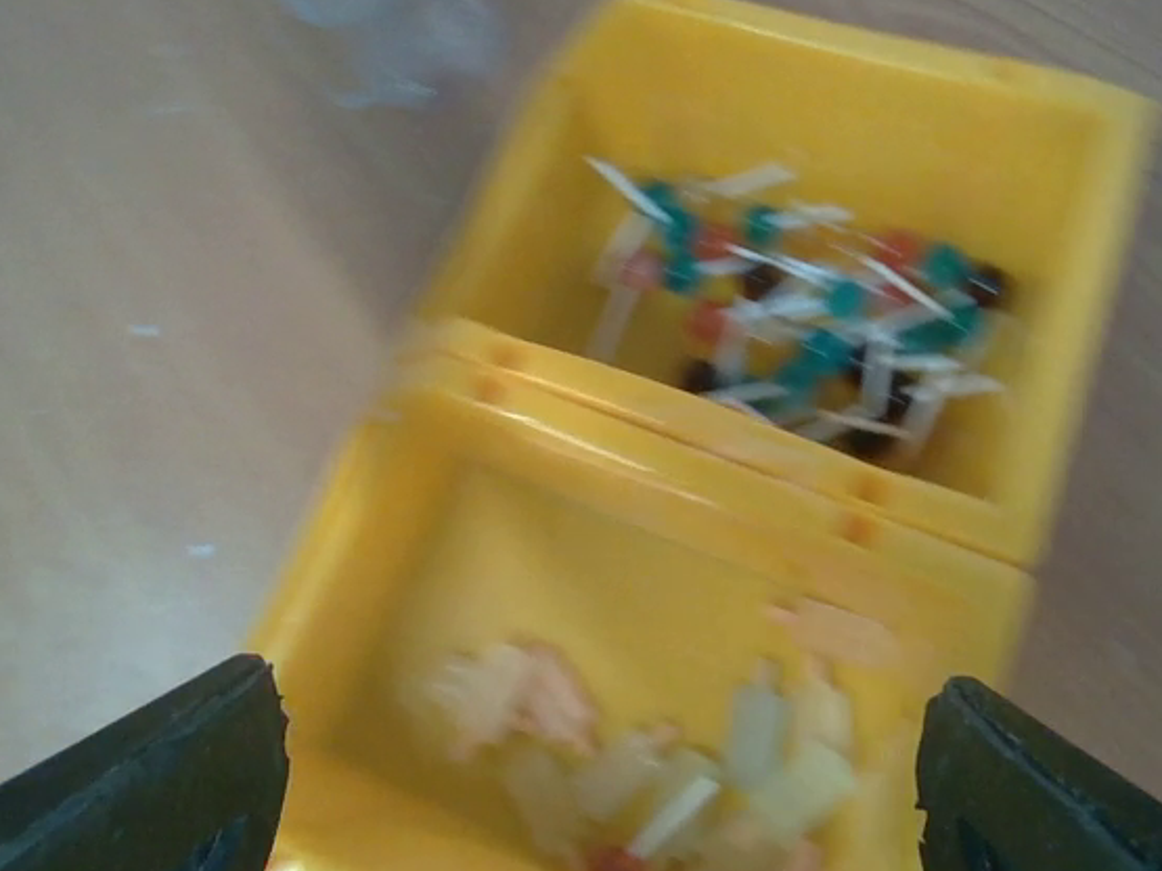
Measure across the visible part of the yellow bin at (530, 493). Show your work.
True size ≈ 17.3 cm
Opposite edges: (368, 419), (1030, 597)
Apparent size = √((1030 - 368)² + (597 - 419)²) = 686 px
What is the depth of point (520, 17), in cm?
33.2
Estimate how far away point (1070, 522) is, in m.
0.239
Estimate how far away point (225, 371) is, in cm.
30.1
